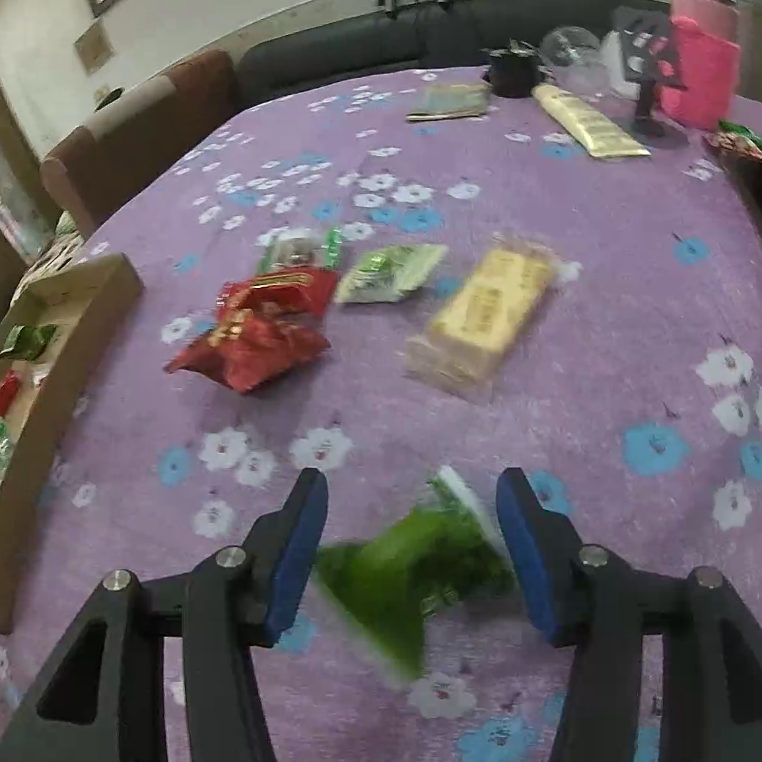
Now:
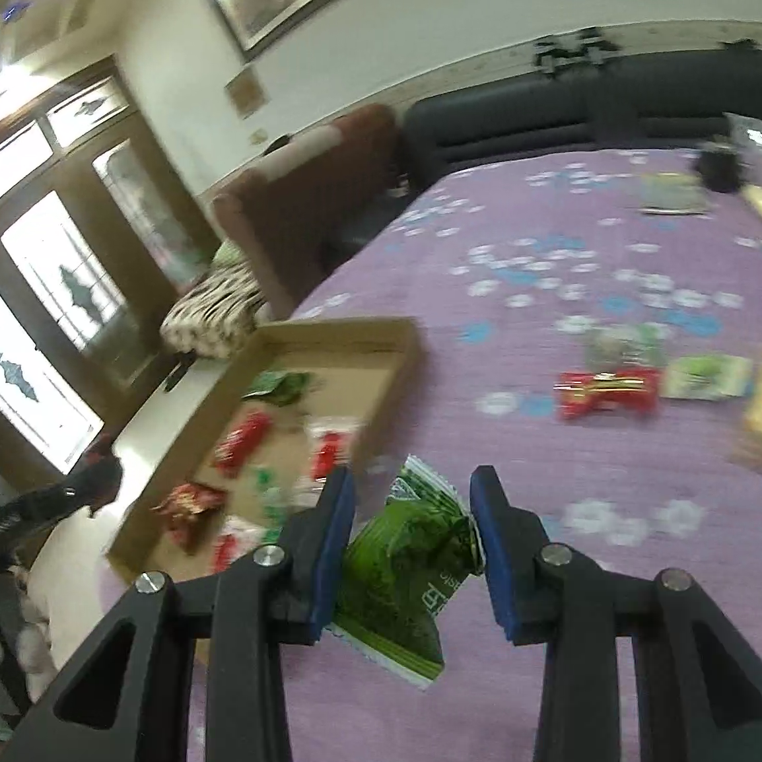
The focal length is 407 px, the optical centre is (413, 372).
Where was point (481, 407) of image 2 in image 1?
[161, 336]
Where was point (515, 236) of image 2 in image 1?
[265, 161]
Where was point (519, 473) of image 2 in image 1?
[172, 402]
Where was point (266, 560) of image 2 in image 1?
on the gripper
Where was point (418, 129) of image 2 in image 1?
[252, 73]
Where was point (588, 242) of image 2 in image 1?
[331, 155]
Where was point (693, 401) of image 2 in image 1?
[370, 305]
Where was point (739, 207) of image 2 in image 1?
[528, 109]
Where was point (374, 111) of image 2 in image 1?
[211, 58]
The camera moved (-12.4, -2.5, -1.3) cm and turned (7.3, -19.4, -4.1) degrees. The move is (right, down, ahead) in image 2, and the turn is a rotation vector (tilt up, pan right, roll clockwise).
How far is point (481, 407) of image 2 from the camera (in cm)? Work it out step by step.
Match in image 1: (161, 336)
Lens distortion: too large to triangulate
Estimated depth ≈ 28.3 cm
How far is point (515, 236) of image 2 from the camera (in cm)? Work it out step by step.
Match in image 1: (265, 161)
Lens distortion: too large to triangulate
Estimated depth ≈ 44.2 cm
